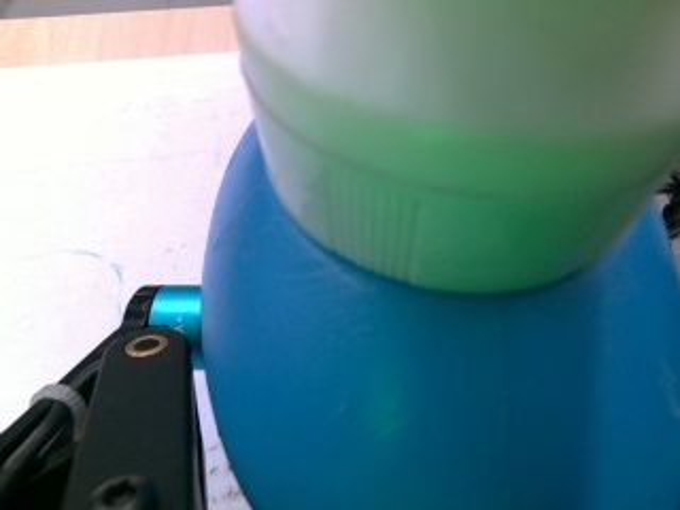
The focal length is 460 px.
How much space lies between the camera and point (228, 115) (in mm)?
330

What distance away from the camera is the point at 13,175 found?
0.298 m

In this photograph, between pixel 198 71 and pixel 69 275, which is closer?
pixel 69 275

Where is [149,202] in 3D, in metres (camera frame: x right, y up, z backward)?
(-0.116, 0.032, -0.282)

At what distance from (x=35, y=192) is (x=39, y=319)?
9.6cm

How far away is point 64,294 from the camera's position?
9.66 inches

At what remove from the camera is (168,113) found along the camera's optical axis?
33.1cm

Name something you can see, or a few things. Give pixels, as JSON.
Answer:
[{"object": "blue bottle", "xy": [451, 392]}]

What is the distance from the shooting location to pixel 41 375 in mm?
220

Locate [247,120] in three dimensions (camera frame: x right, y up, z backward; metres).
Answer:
(-0.065, 0.095, -0.327)

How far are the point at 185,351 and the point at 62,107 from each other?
336 mm

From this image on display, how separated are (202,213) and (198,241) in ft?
0.067

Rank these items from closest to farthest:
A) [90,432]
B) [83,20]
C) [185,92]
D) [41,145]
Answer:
1. [90,432]
2. [41,145]
3. [185,92]
4. [83,20]

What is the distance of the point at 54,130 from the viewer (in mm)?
323

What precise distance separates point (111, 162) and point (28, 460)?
274 millimetres

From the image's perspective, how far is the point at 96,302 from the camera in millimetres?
242

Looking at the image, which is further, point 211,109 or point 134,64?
point 134,64

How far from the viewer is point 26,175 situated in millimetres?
297
